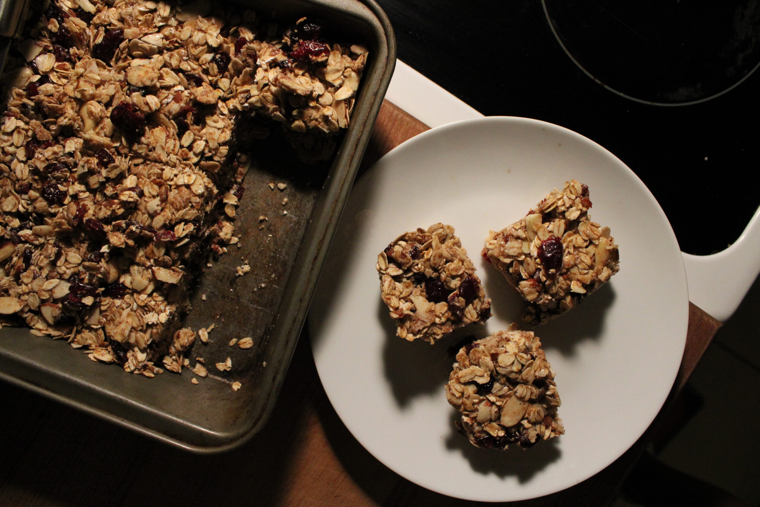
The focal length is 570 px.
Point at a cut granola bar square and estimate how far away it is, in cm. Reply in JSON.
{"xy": [554, 254], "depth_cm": 27.6}
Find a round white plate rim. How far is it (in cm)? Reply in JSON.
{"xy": [669, 247], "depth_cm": 30.0}
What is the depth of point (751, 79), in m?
0.36
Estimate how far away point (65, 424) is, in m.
0.32
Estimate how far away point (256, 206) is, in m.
0.32
